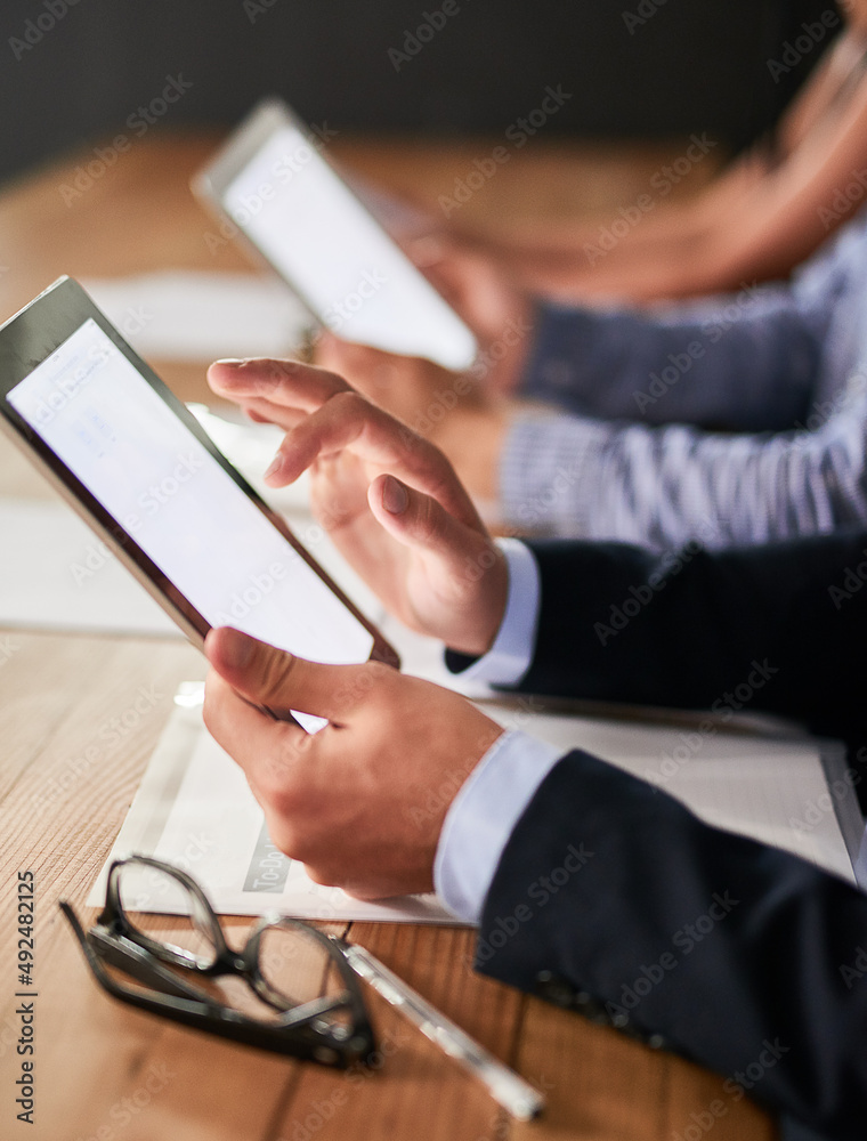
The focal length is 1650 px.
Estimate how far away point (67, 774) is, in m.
0.734
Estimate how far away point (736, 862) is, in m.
0.628
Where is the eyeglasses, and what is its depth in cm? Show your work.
Location: (223, 979)
Edge pixels: (61, 904), (373, 1036)
Size in the image = √((373 - 61)² + (1036 - 904)²) = 339 px
Physical size ≈ 12.7 cm
Distance from the camera = focal length × physical size / size in the image = 1650 × 12.7 / 339 = 61.8 cm
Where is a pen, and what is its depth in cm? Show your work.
Location: (448, 1037)
Edge pixels: (343, 944), (540, 1113)
Size in the image = √((540 - 343)² + (1113 - 944)²) = 260 px
Physical size ≈ 9.4 cm
Distance from the camera = focal length × physical size / size in the image = 1650 × 9.4 / 260 = 59.7 cm
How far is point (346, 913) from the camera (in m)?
0.659
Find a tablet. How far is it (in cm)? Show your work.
Location: (326, 241)
Edge pixels: (228, 140), (454, 369)
Size in the image = √((454 - 228)² + (369 - 140)²) = 322 px
Physical size ≈ 21.6 cm
Distance from the camera = focal length × physical size / size in the image = 1650 × 21.6 / 322 = 110.7 cm
